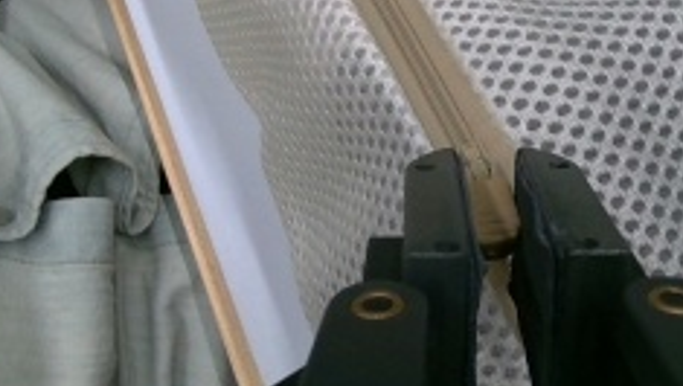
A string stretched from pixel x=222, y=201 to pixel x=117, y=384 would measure 8.4 centimeters.
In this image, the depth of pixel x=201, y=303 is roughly 28.0 centimeters.
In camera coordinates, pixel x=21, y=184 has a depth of 26.2 centimeters.
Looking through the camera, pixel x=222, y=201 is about 23.9 centimeters away.
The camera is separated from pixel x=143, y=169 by 29.5 centimeters.
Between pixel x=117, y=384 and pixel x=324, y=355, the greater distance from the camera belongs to pixel x=117, y=384.
